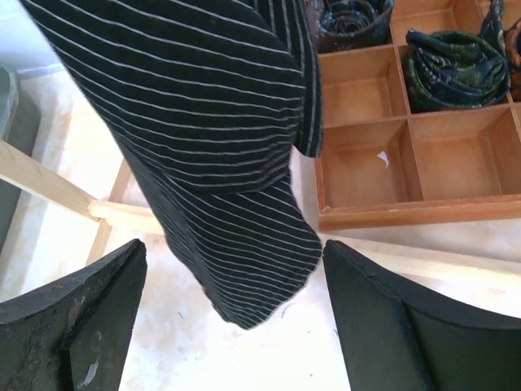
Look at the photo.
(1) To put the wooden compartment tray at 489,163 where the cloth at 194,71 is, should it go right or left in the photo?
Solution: Left.
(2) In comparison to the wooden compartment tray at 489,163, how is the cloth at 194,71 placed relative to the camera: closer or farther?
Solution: Closer.
